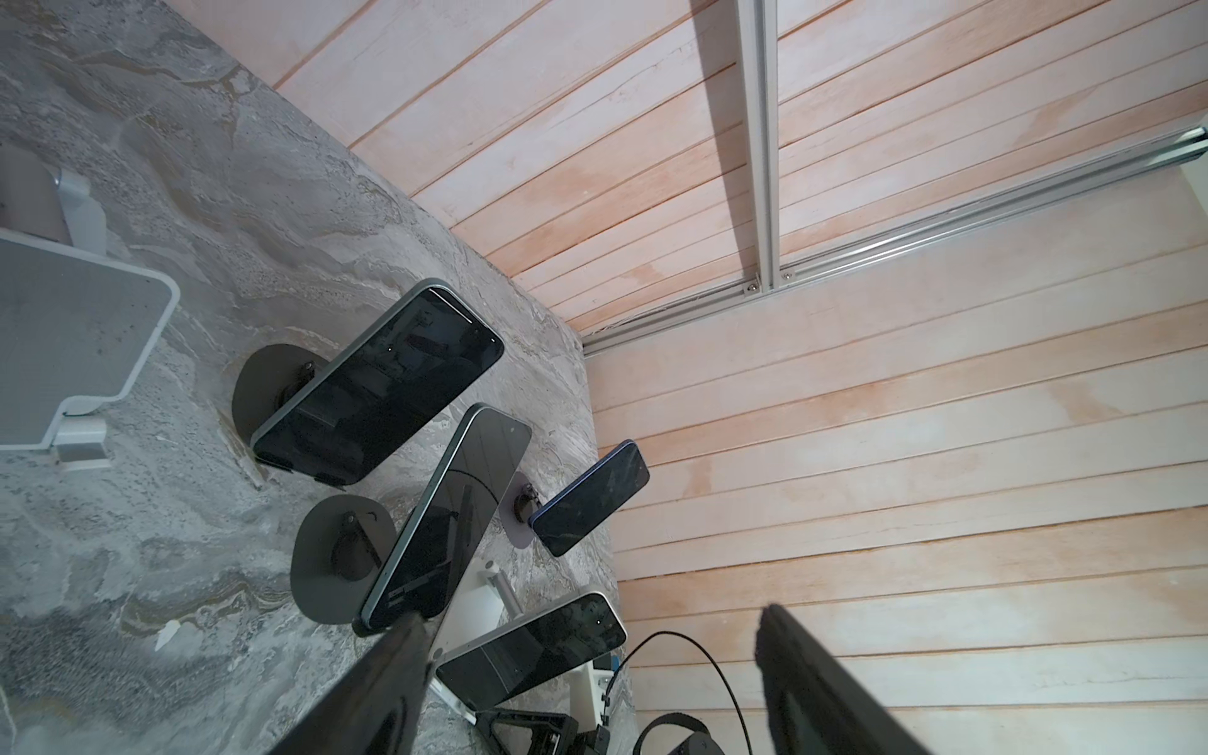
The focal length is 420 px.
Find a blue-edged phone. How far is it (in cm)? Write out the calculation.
Position in the image: (593, 496)
Edges: (541, 540), (643, 458)
Apparent span = sqrt((643 - 541)^2 + (540 - 458)^2) = 131 px
Physical span ≈ 14.5 cm
Depth = focal length * physical span / apparent span = 420 * 14.5 / 131 = 46.5 cm
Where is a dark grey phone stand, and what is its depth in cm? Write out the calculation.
Position in the image: (274, 373)
Edges: (232, 419), (301, 347)
Apparent span = sqrt((301 - 232)^2 + (419 - 347)^2) = 100 px
Physical span ≈ 6.5 cm
Depth = focal length * physical span / apparent span = 420 * 6.5 / 100 = 27.3 cm
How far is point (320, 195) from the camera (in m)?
0.36
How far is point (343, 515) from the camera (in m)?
0.31
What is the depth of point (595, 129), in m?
0.46
